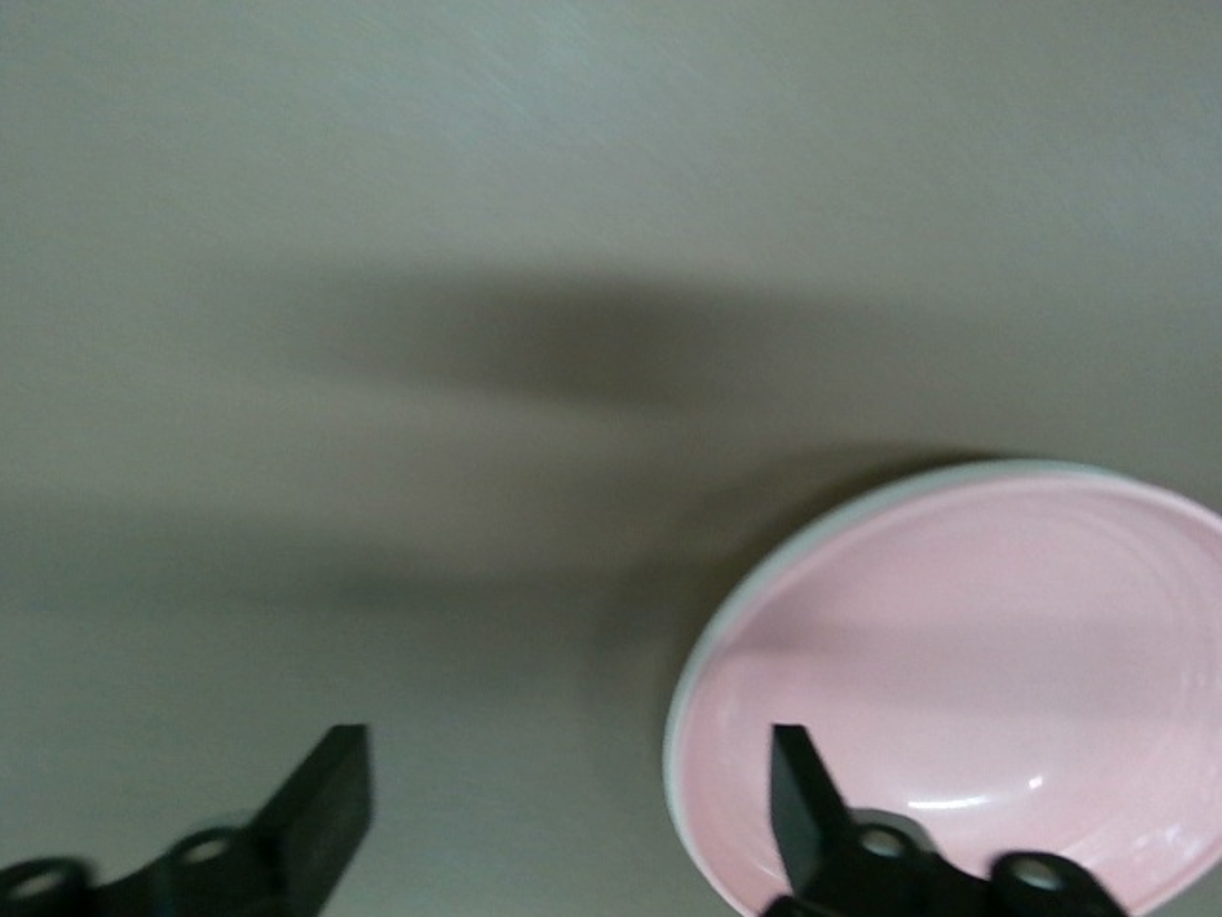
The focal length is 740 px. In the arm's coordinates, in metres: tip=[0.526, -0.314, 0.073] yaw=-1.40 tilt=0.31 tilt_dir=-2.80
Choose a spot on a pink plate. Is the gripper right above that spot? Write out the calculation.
Pink plate: at (990, 639)
Where the gripper would land: (569, 561)
Offset right in the image ≈ 0.141 m
Offset up in the image ≈ -0.032 m
Image right, in the arm's axes = (cos(yaw), sin(yaw)) = (cos(-1.40), sin(-1.40)) = (0.170, -0.985)
Image up, in the arm's axes = (-sin(yaw), cos(yaw)) = (0.985, 0.170)
Move = offset right × image right + offset up × image up = 0.141 × (0.170, -0.985) + (-0.032) × (0.985, 0.170) = (-0.008, -0.144) m
New position = tip + move = (0.526, -0.314) + (-0.008, -0.144) = (0.518, -0.458) m
Distance to move = √((-0.008)² + (-0.144)²) = 0.144 m
Lined up (within 0.02 m)? 0.144 ≥ 0.02, so no
